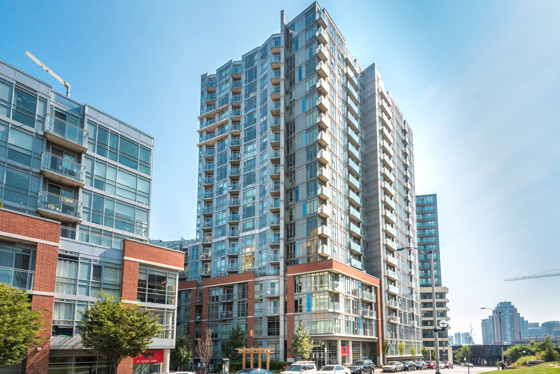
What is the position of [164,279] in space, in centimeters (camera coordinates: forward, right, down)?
(3708, -948, 765)

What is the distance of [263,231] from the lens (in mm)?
70674

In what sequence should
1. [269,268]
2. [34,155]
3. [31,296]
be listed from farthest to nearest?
[269,268] > [34,155] > [31,296]

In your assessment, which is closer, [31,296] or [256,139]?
[31,296]

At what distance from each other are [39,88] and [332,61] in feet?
165

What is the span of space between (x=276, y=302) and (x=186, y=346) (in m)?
13.9

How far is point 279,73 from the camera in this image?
75.7 metres

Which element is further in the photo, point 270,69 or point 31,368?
point 270,69

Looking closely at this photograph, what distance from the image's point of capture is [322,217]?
65.2m

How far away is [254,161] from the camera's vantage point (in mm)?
76575

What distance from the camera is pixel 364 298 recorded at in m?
69.5

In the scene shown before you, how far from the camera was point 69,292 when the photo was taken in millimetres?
30662

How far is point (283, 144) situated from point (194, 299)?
30.8 m

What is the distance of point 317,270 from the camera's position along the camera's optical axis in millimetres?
60449

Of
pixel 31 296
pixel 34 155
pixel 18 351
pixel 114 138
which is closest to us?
pixel 18 351

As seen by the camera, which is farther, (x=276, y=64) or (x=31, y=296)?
(x=276, y=64)

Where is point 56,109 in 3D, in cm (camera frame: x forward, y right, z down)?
(3531, -1745, -608)

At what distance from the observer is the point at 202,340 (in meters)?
68.7

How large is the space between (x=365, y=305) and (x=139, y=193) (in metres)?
43.4

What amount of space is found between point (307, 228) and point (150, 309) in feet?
109

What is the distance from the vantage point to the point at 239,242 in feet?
245

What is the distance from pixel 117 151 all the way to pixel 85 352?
54.9 feet

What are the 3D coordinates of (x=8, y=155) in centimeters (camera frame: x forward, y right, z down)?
(3181, -1910, -223)
